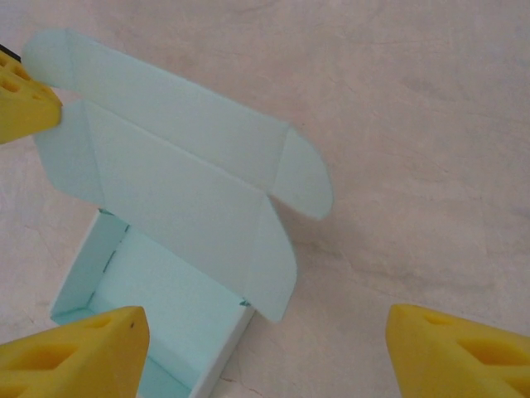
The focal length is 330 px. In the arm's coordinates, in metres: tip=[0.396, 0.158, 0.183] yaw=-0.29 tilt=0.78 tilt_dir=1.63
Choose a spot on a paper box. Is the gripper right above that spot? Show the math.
Paper box: pixel (165, 191)
Spot straight below the gripper: (337, 300)
Error right in the picture ~ -0.091 m
Error up in the picture ~ 0.070 m
Picture right, in the arm's axes = (cos(yaw), sin(yaw)) = (cos(-0.29), sin(-0.29)) = (0.958, -0.286)
Picture up, in the arm's axes = (-sin(yaw), cos(yaw)) = (0.286, 0.958)
Move = error right * picture right + error up * picture up = -0.091 * (0.958, -0.286) + 0.070 * (0.286, 0.958) = (-0.067, 0.093) m
New position = tip + move = (0.396, 0.158) + (-0.067, 0.093) = (0.329, 0.251) m
Length of the move = sqrt((-0.067)**2 + 0.093**2) = 0.115 m
Lined up (within 0.02 m)? 0.115 >= 0.02, so no
